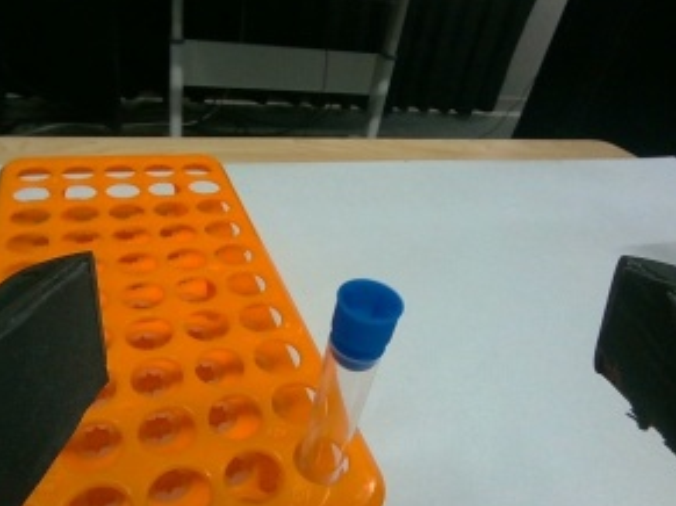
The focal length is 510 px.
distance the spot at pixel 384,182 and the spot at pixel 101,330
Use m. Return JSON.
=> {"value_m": 0.39}
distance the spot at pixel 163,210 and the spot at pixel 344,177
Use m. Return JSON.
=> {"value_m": 0.21}
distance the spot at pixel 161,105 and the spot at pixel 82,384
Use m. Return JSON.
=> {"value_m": 2.19}
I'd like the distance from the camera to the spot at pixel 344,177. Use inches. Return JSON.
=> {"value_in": 17}
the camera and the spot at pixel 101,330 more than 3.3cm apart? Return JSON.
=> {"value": true}
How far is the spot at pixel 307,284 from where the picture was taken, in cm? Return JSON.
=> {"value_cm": 31}
